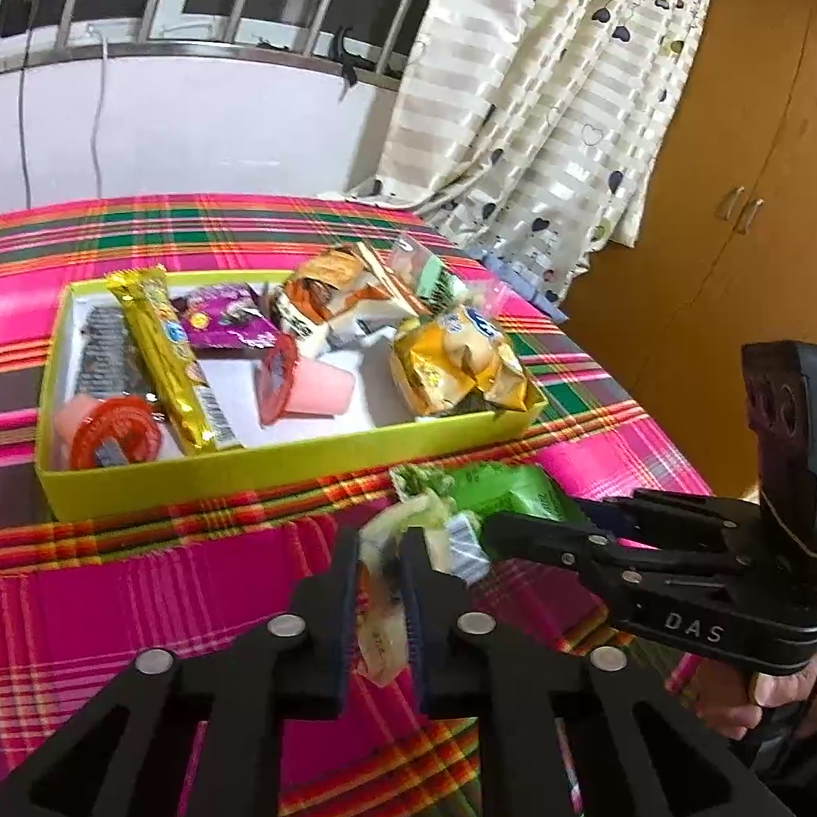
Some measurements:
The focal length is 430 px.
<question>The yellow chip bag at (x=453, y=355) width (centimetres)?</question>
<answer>7.3cm or so.</answer>
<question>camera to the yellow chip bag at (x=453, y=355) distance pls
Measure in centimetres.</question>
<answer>Its depth is about 22.5cm.</answer>
